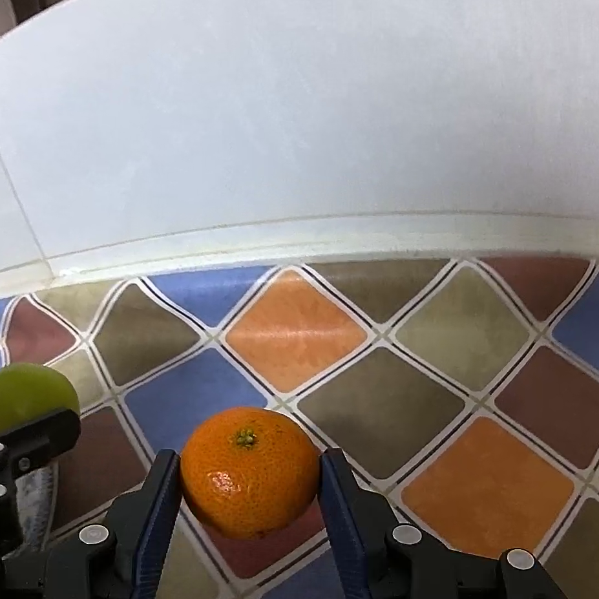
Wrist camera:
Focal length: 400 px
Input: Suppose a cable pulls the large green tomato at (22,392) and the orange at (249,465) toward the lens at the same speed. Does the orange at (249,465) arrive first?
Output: yes
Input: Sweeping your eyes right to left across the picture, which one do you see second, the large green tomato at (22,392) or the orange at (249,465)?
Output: the large green tomato
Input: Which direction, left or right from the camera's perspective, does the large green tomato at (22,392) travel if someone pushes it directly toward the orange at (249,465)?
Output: right
